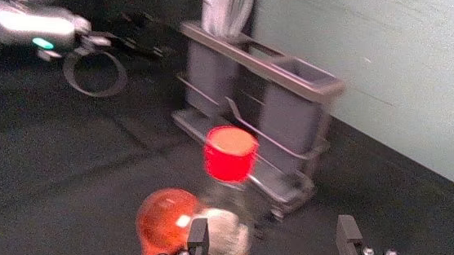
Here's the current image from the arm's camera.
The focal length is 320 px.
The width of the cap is 3.1 centimeters.
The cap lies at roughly 18.8 centimeters from the camera.
